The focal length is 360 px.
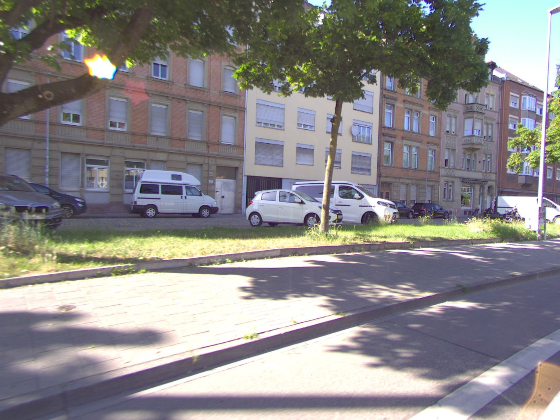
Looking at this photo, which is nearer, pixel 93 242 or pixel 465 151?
pixel 93 242

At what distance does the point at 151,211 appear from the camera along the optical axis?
746 inches

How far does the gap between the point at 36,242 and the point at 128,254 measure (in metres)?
1.47

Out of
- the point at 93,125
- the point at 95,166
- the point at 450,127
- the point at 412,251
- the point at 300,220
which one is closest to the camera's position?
the point at 412,251

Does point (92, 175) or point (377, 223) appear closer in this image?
point (377, 223)

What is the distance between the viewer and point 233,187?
25.7 m

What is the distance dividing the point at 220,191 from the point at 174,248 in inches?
729

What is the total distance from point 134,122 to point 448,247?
1912 centimetres

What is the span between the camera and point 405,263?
300 inches

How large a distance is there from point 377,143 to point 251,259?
1106 inches

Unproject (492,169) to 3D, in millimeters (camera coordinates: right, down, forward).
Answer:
(25171, -4551, 41216)

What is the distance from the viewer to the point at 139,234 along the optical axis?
862cm

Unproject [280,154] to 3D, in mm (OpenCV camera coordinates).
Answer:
(50, -4104, 27263)

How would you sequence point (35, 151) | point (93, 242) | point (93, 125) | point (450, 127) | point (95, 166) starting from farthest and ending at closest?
point (450, 127)
point (95, 166)
point (93, 125)
point (35, 151)
point (93, 242)

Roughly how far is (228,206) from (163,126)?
6702mm

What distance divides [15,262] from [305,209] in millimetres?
9012

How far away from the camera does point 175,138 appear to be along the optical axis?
76.0 feet

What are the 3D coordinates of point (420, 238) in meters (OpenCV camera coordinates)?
(4.11, 0.80, 10.27)

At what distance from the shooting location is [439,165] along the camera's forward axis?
37.3m

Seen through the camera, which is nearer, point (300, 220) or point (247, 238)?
point (247, 238)

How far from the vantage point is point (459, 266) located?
7.61 metres

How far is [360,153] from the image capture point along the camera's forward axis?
31.6 m

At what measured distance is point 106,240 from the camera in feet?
24.5
